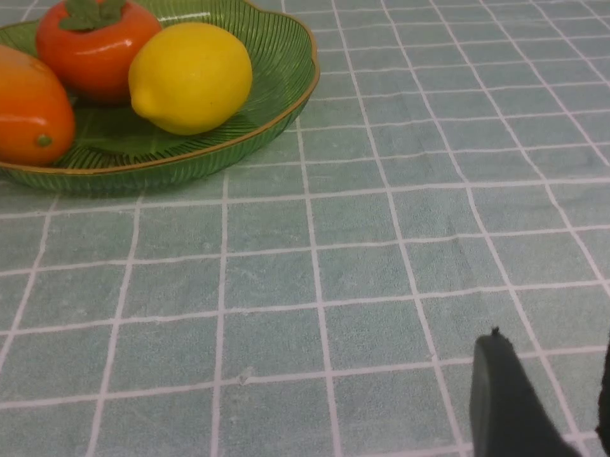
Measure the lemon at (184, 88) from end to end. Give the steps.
Physical span: about 7.6 cm
Edge pixels: (161, 128), (220, 28)
Span in pixels = sqrt((220 - 161)^2 + (128 - 28)^2) = 116 px
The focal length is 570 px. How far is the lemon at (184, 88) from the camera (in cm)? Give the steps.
Depth = focal length * physical span / span in pixels = 570 * 7.6 / 116 = 37.3 cm
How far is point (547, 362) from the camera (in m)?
0.257
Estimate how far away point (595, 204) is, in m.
0.338
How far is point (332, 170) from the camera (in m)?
0.365
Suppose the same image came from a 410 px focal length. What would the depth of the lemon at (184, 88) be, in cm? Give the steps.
Depth = focal length * physical span / span in pixels = 410 * 7.6 / 116 = 26.9 cm
